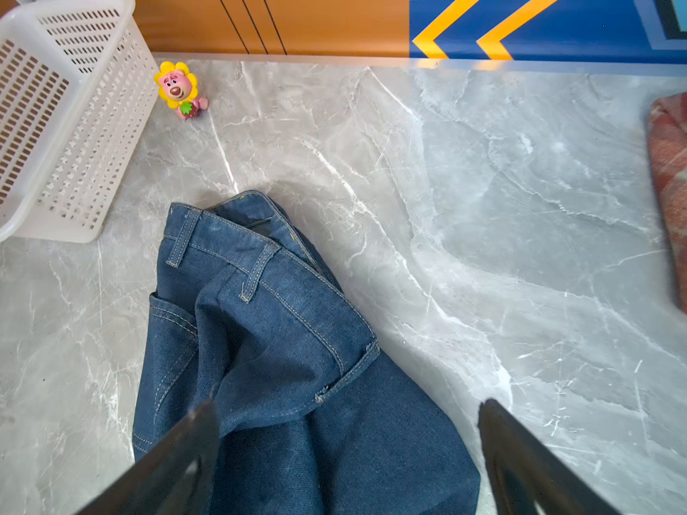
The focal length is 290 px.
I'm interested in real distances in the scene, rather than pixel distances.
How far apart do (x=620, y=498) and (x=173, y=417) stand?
0.36 metres

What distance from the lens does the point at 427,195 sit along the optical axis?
0.32 metres

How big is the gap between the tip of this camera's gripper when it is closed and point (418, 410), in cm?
17.7

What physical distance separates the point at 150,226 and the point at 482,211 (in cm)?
41.9

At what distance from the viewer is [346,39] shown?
1.368 feet

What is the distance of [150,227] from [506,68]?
0.50 meters

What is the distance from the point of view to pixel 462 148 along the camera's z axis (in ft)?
1.08

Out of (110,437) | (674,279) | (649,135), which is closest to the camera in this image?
(674,279)

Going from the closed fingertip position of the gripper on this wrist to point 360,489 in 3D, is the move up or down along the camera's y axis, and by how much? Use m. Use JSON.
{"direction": "down", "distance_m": 0.124}

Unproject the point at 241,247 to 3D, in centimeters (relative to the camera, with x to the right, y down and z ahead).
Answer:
(-10.3, -1.0, 29.4)

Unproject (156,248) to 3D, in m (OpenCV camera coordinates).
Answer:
(-0.245, -0.011, 0.383)

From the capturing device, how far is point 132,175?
432 millimetres

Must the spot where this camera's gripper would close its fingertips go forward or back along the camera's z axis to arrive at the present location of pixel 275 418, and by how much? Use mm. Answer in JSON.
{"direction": "forward", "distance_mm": 130}

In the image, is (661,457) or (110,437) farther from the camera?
(110,437)

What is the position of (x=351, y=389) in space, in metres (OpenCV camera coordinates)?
(0.007, 0.108, 0.257)

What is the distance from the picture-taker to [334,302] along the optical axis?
0.820 feet

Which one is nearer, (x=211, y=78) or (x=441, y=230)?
(x=441, y=230)

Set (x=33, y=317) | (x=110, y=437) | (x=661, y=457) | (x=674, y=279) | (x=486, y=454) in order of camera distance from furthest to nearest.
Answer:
(x=33, y=317) > (x=110, y=437) > (x=674, y=279) > (x=661, y=457) > (x=486, y=454)

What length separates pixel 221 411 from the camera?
0.732ft

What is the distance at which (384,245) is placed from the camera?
31.6 centimetres

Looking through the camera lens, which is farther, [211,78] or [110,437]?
[211,78]

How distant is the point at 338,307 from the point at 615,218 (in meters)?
0.28

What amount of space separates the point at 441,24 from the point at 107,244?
524 mm

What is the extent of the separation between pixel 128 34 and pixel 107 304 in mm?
340

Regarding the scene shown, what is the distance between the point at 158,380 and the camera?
0.26 meters

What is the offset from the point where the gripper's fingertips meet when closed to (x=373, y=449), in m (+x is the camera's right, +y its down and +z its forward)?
(0.025, 0.099, 0.144)

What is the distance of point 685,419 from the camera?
8.80 inches
